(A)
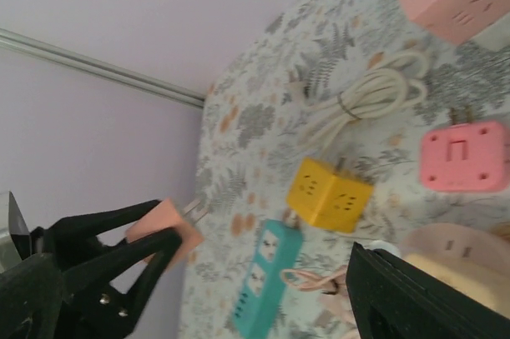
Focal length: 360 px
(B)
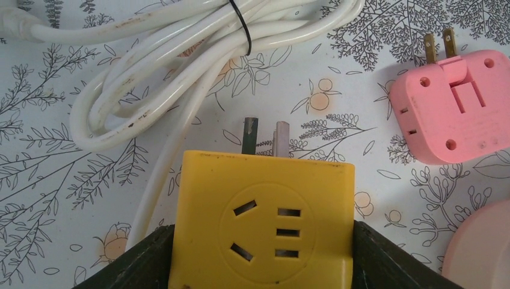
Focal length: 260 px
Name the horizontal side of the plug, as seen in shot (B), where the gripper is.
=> left
